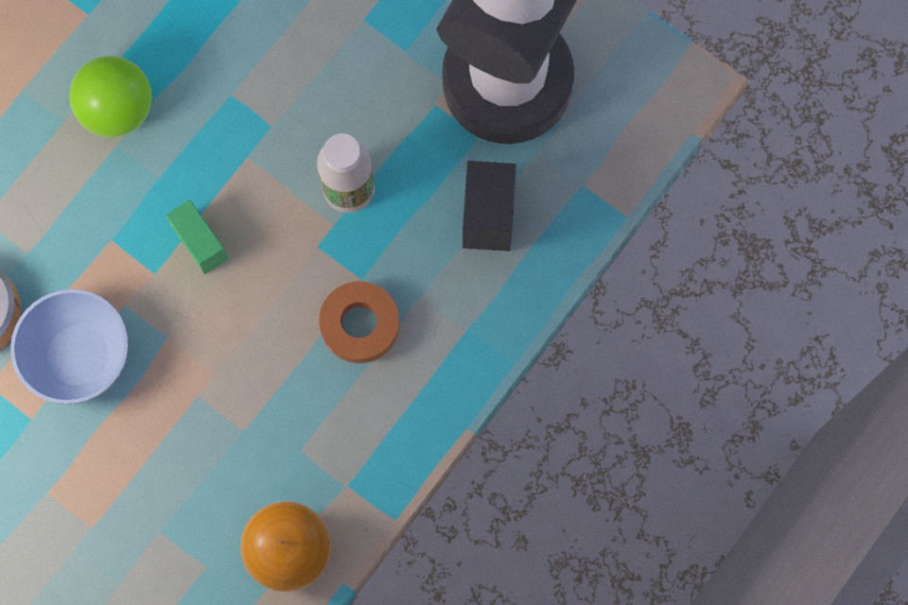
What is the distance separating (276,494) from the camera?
1612mm

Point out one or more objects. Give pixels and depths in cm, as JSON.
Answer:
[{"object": "bowl", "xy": [69, 347], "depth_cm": 163.9}, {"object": "bottle", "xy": [345, 173], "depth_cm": 158.5}]

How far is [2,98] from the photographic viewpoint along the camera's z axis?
66.83 inches

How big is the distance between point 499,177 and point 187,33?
328 mm

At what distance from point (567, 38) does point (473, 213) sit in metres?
0.21

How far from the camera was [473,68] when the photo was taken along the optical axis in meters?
1.62

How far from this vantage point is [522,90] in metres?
1.62

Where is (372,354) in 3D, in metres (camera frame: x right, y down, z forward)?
(-0.070, 0.045, 1.621)

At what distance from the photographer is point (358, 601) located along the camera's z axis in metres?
2.53

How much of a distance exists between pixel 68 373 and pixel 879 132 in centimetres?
144.0

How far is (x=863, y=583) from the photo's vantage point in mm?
1130

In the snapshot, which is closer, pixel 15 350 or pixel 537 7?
pixel 537 7

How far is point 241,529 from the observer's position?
160.5 cm

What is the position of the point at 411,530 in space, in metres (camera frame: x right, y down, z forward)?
(-0.057, 0.309, 2.553)

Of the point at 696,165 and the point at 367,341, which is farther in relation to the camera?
the point at 696,165

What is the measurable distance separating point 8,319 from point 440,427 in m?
0.38

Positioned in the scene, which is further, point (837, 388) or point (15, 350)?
point (837, 388)

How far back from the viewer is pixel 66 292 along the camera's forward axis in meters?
1.61
